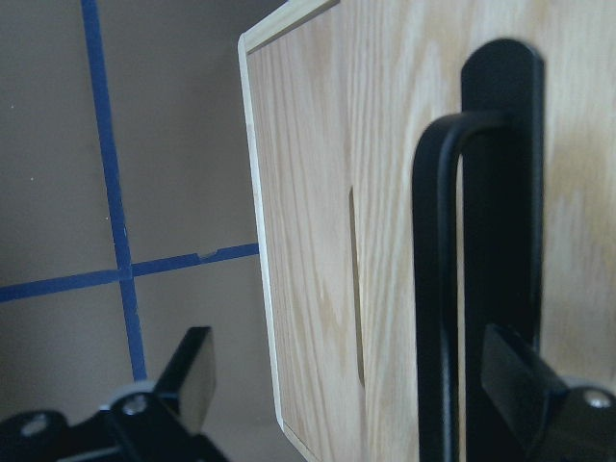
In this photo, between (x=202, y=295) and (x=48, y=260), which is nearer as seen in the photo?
(x=48, y=260)

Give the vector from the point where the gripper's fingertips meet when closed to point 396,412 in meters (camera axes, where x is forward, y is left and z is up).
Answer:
(0.065, -0.028, -0.052)

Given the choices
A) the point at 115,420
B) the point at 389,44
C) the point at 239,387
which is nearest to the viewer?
the point at 115,420

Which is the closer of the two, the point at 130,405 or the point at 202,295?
the point at 130,405

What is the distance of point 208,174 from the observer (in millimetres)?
340

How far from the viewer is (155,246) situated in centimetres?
32.7

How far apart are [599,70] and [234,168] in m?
0.271

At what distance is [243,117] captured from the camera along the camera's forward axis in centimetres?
34.7

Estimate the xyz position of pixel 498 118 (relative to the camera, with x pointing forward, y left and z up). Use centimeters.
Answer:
(13.2, -5.3, 3.2)

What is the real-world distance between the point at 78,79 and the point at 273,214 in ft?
0.508

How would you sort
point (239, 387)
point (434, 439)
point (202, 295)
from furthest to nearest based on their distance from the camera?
point (239, 387) > point (202, 295) > point (434, 439)

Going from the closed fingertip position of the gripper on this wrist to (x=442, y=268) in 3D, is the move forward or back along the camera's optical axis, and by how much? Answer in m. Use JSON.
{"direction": "back", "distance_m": 0.035}

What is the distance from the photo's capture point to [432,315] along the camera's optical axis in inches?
5.05

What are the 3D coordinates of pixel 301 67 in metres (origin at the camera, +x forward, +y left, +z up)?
(0.258, 0.008, 0.093)

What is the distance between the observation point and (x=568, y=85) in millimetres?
122

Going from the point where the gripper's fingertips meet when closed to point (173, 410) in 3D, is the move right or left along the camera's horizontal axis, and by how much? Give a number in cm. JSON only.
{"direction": "left", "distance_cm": 4.5}

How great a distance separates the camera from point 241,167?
1.154 feet

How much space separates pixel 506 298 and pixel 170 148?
10.12 inches

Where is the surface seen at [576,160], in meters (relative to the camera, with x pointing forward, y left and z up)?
(0.124, -0.072, 0.019)

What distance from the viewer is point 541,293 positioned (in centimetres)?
13.7

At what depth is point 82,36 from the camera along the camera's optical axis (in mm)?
288

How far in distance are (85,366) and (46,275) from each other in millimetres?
70

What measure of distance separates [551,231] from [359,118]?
108 mm

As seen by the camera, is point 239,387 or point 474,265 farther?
point 239,387

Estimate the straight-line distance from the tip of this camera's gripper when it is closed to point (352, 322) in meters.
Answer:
0.094

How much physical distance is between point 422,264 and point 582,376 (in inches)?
2.27

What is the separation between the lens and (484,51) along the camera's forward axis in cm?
14.0
